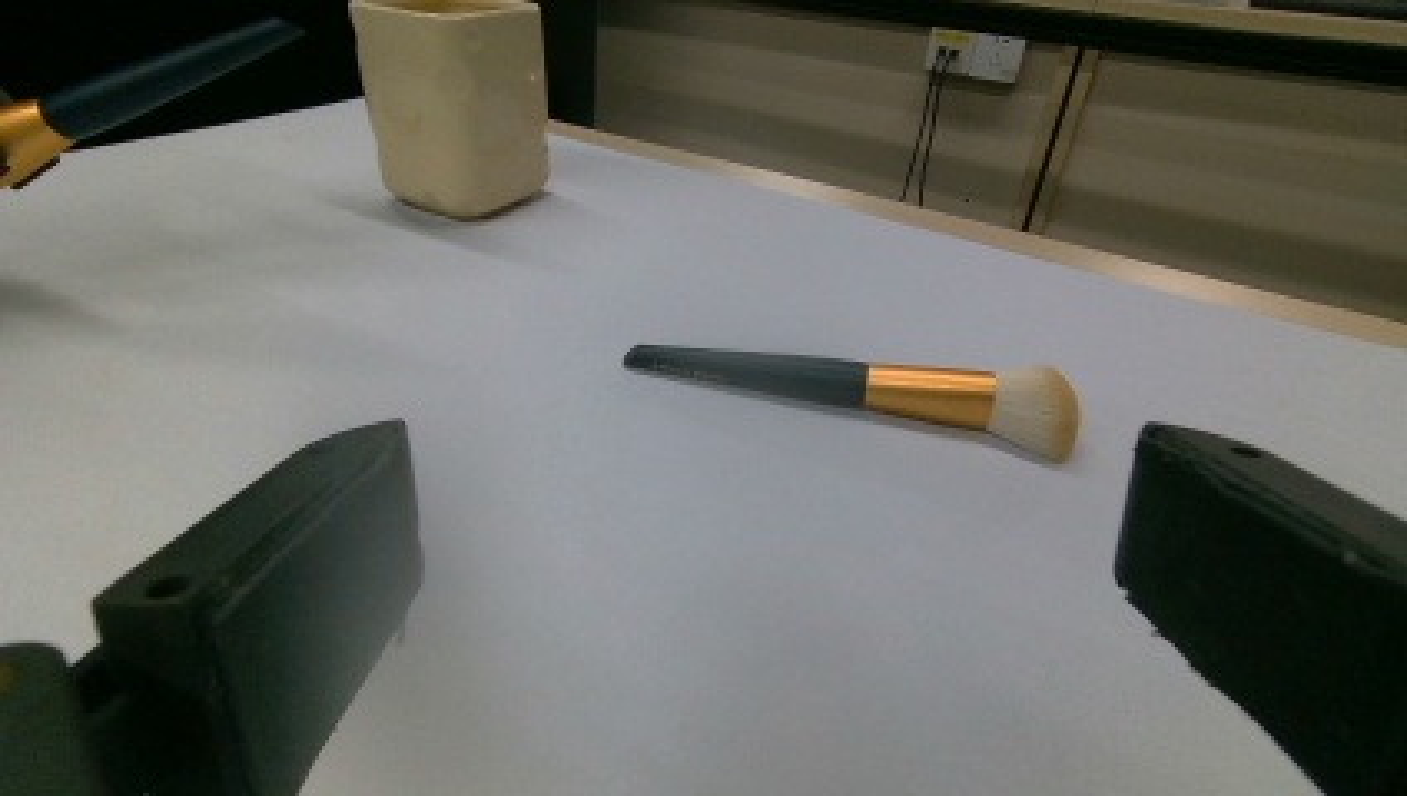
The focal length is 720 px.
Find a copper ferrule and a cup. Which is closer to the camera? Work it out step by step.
Copper ferrule: pixel (924, 393), depth ≈ 27.0 cm
Cup: pixel (446, 51), depth ≈ 36.2 cm
Compare the depths: 27.0 < 36.2
Closer to the camera: copper ferrule
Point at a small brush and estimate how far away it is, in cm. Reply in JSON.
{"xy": [1017, 406], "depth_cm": 25.9}
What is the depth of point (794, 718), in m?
0.172
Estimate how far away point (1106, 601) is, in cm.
20.7
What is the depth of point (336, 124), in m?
0.573
